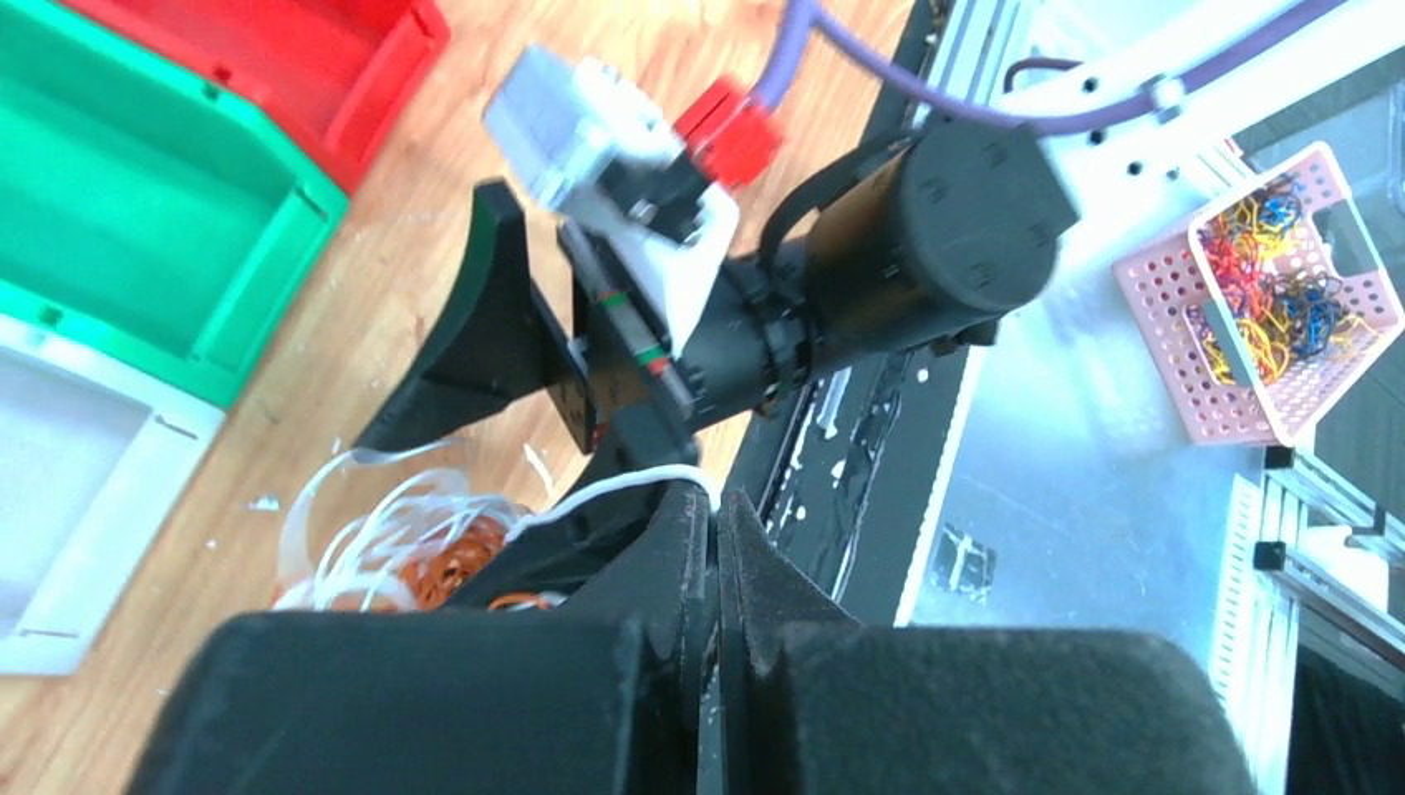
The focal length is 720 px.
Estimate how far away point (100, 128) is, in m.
0.347
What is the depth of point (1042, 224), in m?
0.209
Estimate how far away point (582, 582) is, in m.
0.233
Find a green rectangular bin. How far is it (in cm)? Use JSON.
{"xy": [173, 214], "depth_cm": 35.5}
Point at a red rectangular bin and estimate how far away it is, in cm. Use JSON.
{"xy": [323, 58], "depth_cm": 39.7}
